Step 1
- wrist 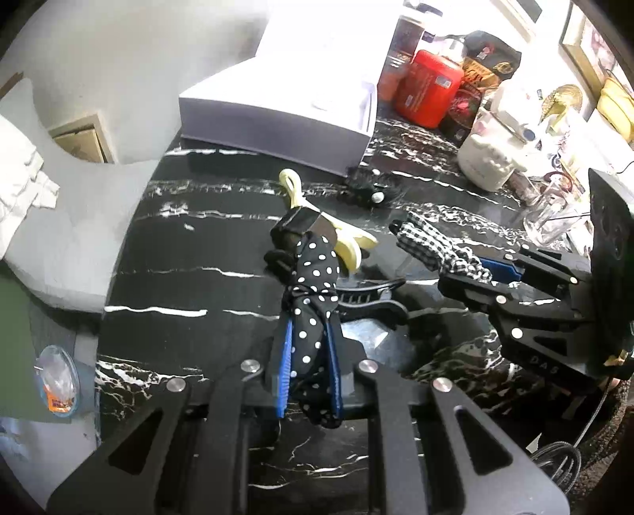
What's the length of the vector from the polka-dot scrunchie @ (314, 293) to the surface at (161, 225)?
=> 0.157 metres
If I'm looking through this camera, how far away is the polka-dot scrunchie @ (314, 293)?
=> 0.116 metres
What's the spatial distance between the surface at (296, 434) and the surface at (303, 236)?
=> 0.127 metres
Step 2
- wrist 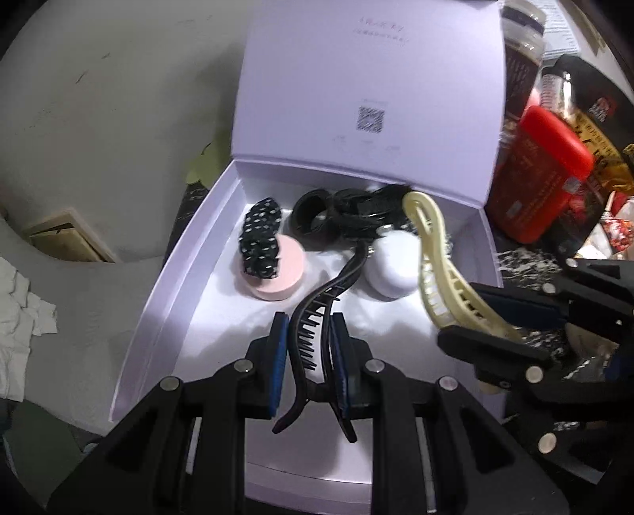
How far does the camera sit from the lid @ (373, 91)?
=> 0.151 metres
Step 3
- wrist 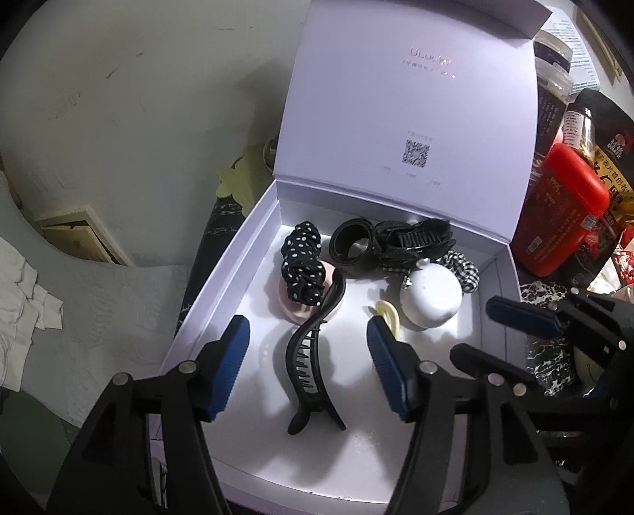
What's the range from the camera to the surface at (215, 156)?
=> 0.361 metres
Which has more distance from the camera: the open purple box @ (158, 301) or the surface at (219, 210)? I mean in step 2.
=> the surface at (219, 210)
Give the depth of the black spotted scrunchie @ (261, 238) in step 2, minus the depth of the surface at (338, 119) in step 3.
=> -0.025 metres
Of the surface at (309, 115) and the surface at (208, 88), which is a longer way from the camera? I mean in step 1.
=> the surface at (208, 88)
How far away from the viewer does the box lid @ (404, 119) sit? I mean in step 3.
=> 0.159 metres
